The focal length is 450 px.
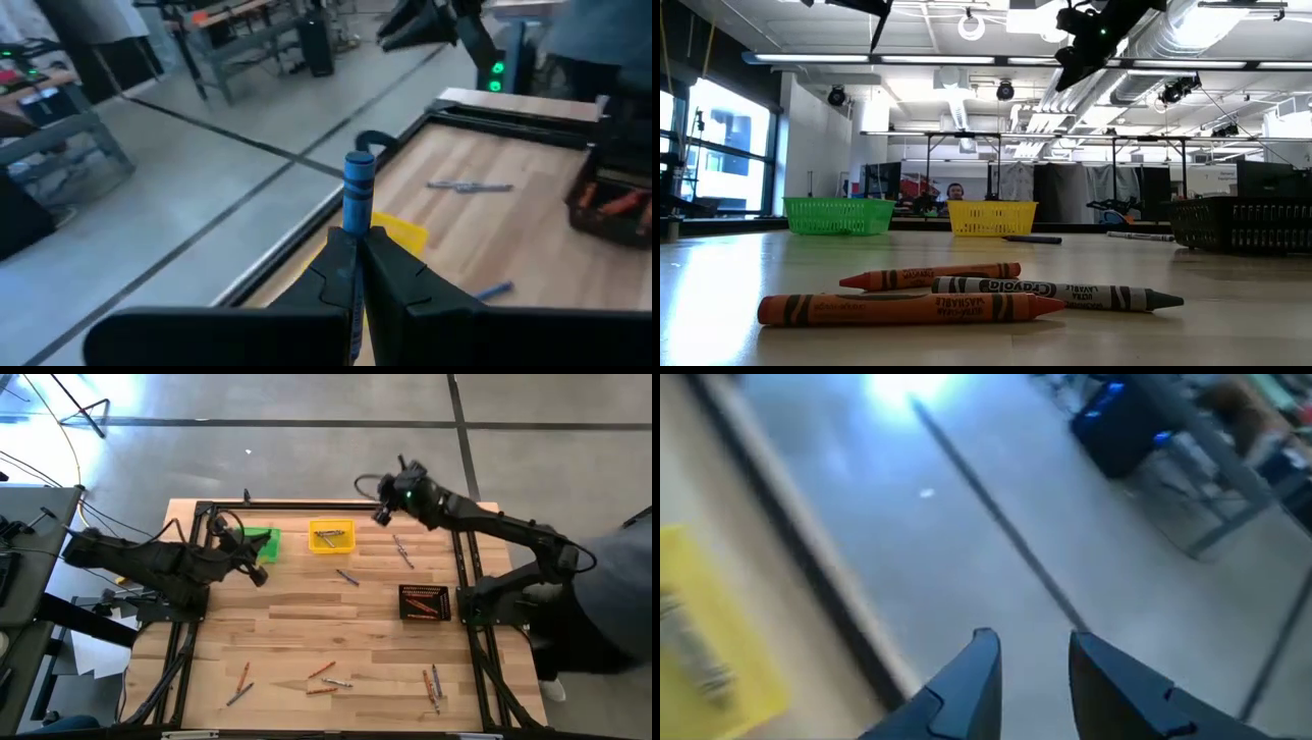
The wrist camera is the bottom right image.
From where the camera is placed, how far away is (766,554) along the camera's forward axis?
0.400 m

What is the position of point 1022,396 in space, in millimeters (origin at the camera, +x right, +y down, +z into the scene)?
(230, -1019, 2882)

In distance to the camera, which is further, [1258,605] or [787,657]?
[1258,605]

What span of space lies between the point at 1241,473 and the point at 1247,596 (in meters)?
0.893

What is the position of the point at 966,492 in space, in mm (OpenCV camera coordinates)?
(-87, -294, 2059)

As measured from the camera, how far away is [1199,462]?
10.104 ft

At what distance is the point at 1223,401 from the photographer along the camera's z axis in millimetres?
3077

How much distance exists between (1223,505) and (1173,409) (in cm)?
94.1

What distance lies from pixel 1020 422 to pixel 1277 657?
2170mm

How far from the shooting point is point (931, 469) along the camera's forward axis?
2.018 m

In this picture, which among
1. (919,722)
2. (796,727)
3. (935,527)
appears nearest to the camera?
(919,722)

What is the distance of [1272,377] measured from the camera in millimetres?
2686

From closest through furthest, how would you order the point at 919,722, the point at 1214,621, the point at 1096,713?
the point at 919,722 < the point at 1096,713 < the point at 1214,621

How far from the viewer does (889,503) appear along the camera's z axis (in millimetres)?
1774

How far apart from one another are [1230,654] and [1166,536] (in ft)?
2.686

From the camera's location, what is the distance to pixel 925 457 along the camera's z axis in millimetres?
2051

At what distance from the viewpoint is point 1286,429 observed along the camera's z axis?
232.6cm

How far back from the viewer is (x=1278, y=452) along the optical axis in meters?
2.747

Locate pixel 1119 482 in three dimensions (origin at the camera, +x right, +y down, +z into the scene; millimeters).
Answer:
(868, -487, 2926)

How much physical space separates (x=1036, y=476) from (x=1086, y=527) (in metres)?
0.387

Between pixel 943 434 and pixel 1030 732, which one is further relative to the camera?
pixel 943 434

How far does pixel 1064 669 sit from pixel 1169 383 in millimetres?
1891
